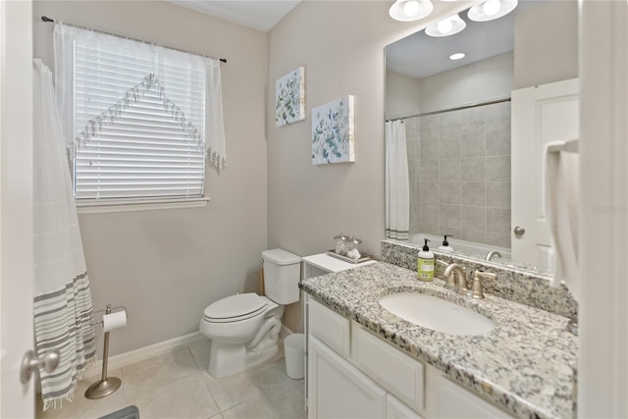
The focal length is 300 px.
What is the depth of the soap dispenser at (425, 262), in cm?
135.9
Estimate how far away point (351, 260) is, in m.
1.750
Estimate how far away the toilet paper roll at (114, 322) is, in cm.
189.2
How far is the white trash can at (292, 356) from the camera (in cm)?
201.4
